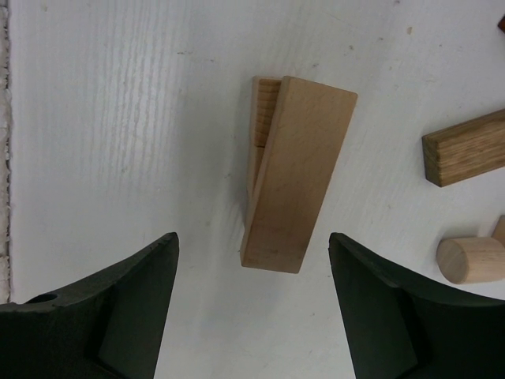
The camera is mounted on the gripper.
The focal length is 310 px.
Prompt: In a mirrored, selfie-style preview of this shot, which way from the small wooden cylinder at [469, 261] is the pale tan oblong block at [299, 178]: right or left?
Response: right

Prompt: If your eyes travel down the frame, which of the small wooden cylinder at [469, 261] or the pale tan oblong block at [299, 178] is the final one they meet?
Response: the small wooden cylinder

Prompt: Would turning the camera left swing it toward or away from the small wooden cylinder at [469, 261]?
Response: away from

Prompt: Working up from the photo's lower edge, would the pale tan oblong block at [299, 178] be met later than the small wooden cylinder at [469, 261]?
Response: yes

